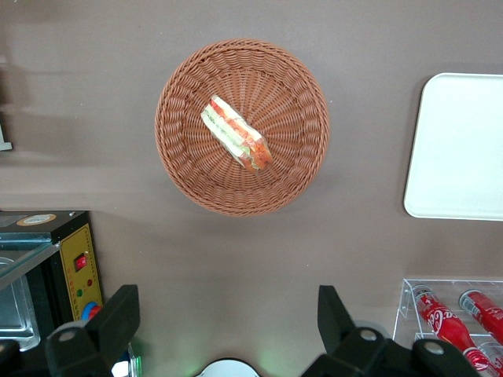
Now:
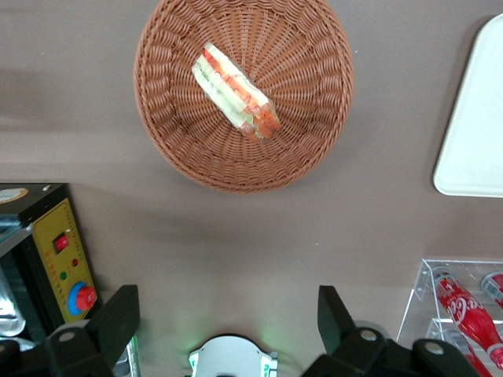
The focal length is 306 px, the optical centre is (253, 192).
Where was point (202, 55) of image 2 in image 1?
[209, 104]
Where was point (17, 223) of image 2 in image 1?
[49, 240]
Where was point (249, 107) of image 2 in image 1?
[246, 141]
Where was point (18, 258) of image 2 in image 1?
[45, 271]
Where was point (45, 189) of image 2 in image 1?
[70, 214]
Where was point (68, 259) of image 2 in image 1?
[85, 278]
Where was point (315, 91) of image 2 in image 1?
[300, 132]
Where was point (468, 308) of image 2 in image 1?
[444, 318]
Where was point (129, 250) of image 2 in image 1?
[138, 273]
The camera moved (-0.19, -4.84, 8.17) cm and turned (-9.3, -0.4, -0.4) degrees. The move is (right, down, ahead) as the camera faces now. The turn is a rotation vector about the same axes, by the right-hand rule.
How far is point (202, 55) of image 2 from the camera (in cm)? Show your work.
In image 1: (209, 104)
Lens distortion: small
Corrected for the turn = (209, 104) rotated by (9.3, 0.4, 0.4) degrees = (209, 47)
Disparity in y = 47 − 55 = -8 px, too small to triangulate
Depth ≈ 41.4 cm
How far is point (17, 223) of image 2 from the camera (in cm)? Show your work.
In image 1: (49, 240)
Lens distortion: small
Corrected for the turn = (49, 240) rotated by (9.3, 0.4, 0.4) degrees = (54, 188)
Disparity in x = 54 − 17 = 37 px
Pixels from centre = 54 − 253 = -199 px
Depth = (focal length × move right − pixels from centre × move ahead) / disparity = (306 × (-0.19) − (-199) × 8.17) / 37 = (-58.14 − (-1625.83)) / 37 = 1567.69 / 37 = 42.4 cm
